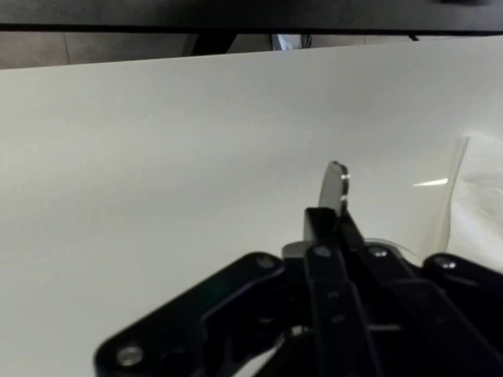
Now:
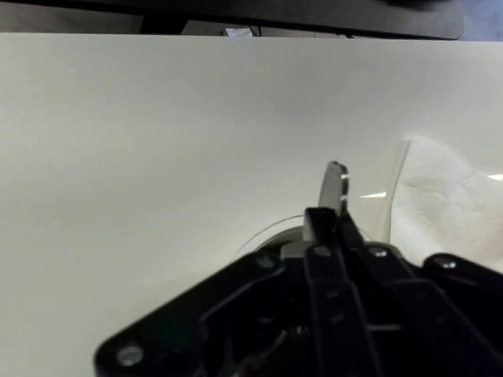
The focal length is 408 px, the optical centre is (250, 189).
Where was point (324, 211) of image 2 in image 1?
on the gripper
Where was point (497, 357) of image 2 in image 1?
on the gripper
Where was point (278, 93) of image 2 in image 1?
[337, 99]
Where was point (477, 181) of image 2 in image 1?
out of view
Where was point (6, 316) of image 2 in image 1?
[111, 306]
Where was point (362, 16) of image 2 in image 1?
[415, 16]
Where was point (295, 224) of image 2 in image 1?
hidden
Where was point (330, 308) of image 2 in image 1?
on the gripper
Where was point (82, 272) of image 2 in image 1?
[170, 268]
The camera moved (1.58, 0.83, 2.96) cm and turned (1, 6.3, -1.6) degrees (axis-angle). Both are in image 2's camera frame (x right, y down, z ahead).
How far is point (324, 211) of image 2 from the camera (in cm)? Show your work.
Same point in image 1: it moves with the camera, so can't triangulate
Depth ≈ 16.1 cm
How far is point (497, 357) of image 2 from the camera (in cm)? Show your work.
Same point in image 1: it moves with the camera, so can't triangulate
Depth ≈ 7.6 cm
